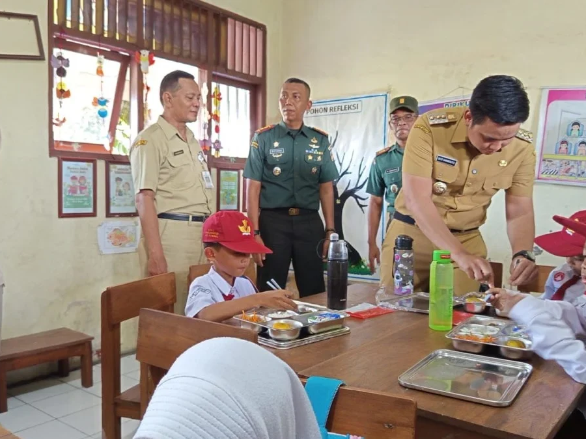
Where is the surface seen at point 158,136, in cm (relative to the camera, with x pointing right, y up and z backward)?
(-66, 41, -260)

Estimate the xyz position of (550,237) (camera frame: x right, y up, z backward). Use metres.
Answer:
(0.83, -0.06, -1.71)

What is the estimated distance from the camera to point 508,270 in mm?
3215

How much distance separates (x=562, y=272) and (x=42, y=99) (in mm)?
2562

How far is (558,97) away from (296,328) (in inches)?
98.3

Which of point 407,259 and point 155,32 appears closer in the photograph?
point 407,259

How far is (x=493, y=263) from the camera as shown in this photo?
2199mm

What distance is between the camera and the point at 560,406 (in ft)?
3.04

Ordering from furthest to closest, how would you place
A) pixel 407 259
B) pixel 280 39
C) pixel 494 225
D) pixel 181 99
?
pixel 280 39 > pixel 494 225 > pixel 181 99 > pixel 407 259

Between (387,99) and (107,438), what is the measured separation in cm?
287

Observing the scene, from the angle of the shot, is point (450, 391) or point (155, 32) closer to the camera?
point (450, 391)

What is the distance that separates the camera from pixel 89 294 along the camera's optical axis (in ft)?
9.93

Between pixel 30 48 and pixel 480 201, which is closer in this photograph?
pixel 480 201

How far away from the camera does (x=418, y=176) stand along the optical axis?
1956mm

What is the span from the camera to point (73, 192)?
2.91 metres

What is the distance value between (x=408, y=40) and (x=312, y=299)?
243 centimetres

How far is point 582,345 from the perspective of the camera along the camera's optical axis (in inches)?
43.2

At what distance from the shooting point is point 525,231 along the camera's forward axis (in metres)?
2.09

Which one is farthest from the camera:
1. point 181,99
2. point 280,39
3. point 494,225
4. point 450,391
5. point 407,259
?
point 280,39

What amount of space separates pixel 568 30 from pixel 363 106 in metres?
1.35

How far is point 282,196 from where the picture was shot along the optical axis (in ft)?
9.55

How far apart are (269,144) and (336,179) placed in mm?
1138

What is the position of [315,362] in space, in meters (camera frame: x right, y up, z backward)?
(0.05, -0.31, -1.13)
